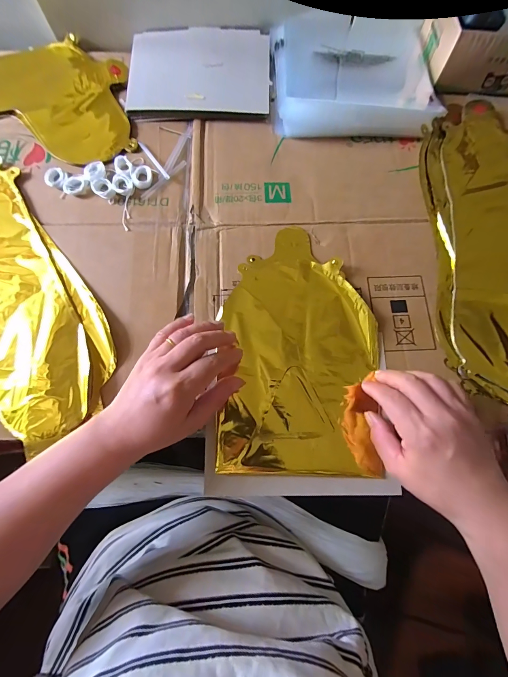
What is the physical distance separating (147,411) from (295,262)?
232mm

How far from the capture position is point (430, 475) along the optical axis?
241 mm

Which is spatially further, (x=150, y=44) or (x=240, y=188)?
(x=150, y=44)

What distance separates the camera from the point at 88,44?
50.6 cm

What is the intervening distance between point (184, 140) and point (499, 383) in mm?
494

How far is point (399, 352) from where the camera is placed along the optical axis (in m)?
0.335

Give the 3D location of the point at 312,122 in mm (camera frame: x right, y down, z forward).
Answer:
(81, -296, 416)

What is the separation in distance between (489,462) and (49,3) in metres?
0.804

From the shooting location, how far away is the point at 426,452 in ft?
0.790

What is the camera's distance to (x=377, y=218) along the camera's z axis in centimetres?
38.3

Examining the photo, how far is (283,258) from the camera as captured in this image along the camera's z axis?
14.28 inches

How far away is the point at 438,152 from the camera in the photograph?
415 mm

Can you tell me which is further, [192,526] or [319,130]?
[319,130]

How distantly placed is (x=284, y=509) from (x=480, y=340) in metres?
0.313

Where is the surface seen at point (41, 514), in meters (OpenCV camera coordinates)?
(-0.160, 0.132, 0.229)

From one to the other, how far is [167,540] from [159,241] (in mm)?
351

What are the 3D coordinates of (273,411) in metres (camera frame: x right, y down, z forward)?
(0.020, 0.076, 0.313)

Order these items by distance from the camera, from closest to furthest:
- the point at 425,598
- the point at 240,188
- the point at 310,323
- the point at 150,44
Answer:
the point at 310,323
the point at 240,188
the point at 150,44
the point at 425,598

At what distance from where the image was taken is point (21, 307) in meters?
0.336

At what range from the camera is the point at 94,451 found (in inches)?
9.57

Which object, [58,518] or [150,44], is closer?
[58,518]

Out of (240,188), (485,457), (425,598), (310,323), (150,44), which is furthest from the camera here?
(425,598)

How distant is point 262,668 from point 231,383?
19.4cm
